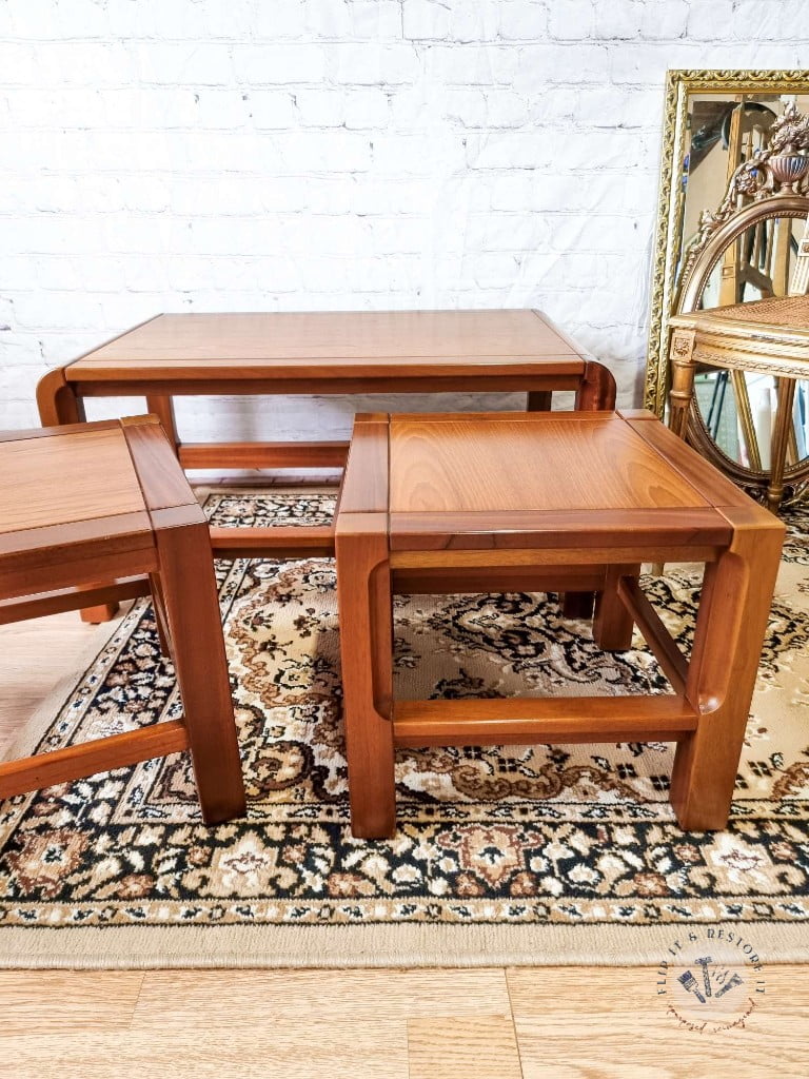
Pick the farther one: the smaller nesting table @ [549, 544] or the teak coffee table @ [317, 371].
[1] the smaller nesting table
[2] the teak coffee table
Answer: [2] the teak coffee table
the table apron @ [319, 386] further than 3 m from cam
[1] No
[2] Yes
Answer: [1] No
